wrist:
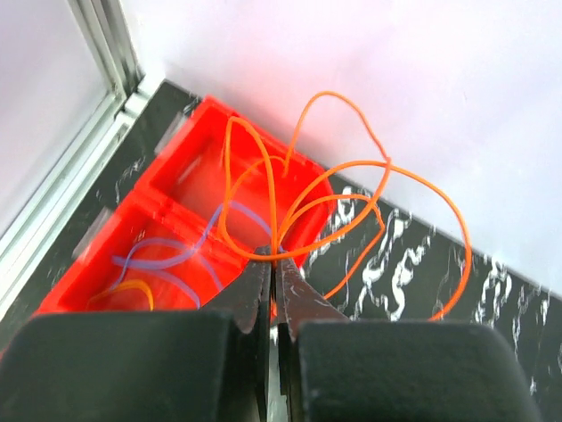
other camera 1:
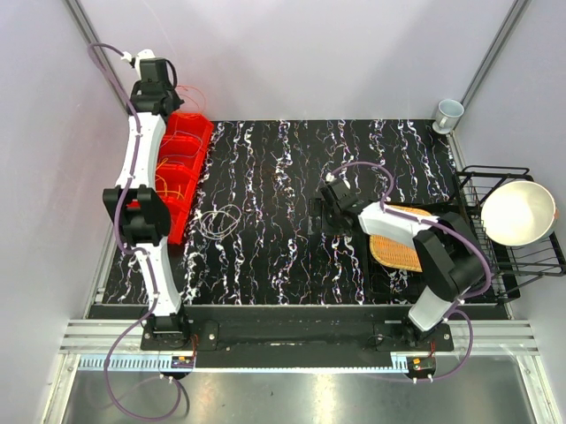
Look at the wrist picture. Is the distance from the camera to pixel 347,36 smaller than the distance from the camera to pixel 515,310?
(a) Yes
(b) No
a
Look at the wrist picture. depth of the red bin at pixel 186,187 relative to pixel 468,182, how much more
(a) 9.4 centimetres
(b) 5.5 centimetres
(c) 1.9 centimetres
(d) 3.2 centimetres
b
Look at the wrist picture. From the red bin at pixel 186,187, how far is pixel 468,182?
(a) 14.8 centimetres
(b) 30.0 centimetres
b
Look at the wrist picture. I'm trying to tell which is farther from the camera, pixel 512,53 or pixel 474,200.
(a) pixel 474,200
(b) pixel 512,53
a
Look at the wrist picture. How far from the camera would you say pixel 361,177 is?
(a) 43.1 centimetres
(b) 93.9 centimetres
a
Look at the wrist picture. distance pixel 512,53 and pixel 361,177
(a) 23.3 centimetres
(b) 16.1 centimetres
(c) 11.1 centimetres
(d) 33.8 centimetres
a
